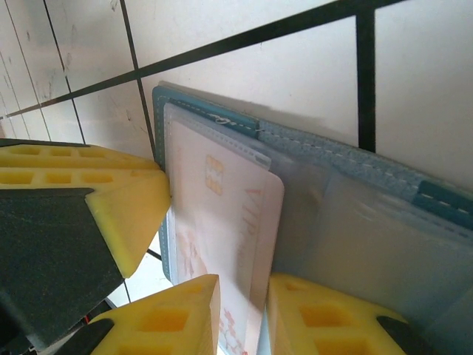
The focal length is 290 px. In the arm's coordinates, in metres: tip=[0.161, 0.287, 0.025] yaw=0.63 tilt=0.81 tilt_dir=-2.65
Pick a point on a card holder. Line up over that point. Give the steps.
Card holder: pixel (373, 229)
Where the gripper would land: (246, 285)
Error right in the image ≈ 0.033 m
Error up in the image ≈ 0.030 m
Image right, in the arm's axes = (cos(yaw), sin(yaw)) = (cos(0.63), sin(0.63)) = (0.808, 0.589)
Image up, in the arm's axes = (-sin(yaw), cos(yaw)) = (-0.589, 0.808)
Move = error right × image right + error up × image up = 0.033 × (0.808, 0.589) + 0.030 × (-0.589, 0.808) = (0.009, 0.044) m
Target = tip + move = (0.161, 0.287) + (0.009, 0.044) = (0.170, 0.331) m
Distance to move = √(0.009² + 0.044²) = 0.045 m
Lined up before moving (within 0.02 m)? 0.045 ≥ 0.02, so no
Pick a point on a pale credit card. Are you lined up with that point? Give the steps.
Pale credit card: pixel (227, 199)
Where the gripper would land: (246, 285)
Error right in the image ≈ -0.009 m
Error up in the image ≈ 0.027 m
Image right, in the arm's axes = (cos(yaw), sin(yaw)) = (cos(0.63), sin(0.63)) = (0.808, 0.589)
Image up, in the arm's axes = (-sin(yaw), cos(yaw)) = (-0.589, 0.808)
Move = error right × image right + error up × image up = -0.009 × (0.808, 0.589) + 0.027 × (-0.589, 0.808) = (-0.023, 0.017) m
Target = tip + move = (0.161, 0.287) + (-0.023, 0.017) = (0.138, 0.304) m
Distance to move = √((-0.023)² + 0.017²) = 0.029 m
Lined up (within 0.02 m)? 0.029 ≥ 0.02, so no
